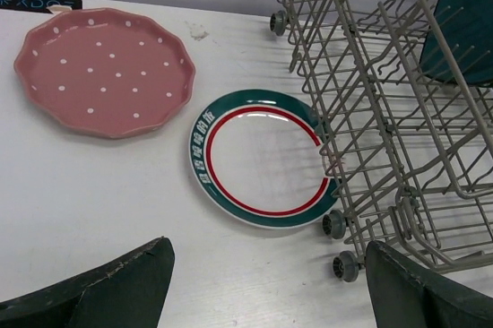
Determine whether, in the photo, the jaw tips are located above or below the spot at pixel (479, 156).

below

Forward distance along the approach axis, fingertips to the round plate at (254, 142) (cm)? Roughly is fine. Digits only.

27

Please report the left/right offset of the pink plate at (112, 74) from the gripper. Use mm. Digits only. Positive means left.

204

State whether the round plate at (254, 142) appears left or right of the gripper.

left

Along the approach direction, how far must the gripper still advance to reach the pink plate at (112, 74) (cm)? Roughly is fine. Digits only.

32

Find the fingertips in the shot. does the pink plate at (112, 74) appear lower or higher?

higher

